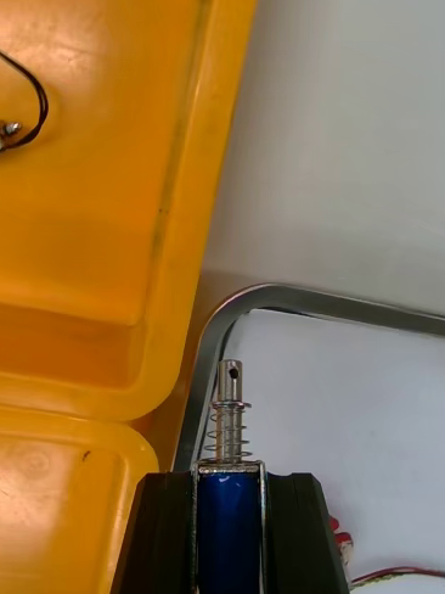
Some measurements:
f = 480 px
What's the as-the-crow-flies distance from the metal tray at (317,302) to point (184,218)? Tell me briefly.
Roughly 91 mm in a straight line.

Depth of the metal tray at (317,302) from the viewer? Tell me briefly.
Roughly 245 mm from the viewpoint.

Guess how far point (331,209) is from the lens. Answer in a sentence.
It's 261 mm away.

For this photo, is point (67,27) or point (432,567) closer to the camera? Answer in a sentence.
Point (67,27) is nearer.

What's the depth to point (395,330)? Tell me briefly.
282 mm, roughly.

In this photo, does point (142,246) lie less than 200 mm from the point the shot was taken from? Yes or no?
no

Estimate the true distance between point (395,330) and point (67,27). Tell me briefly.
Close to 240 mm.

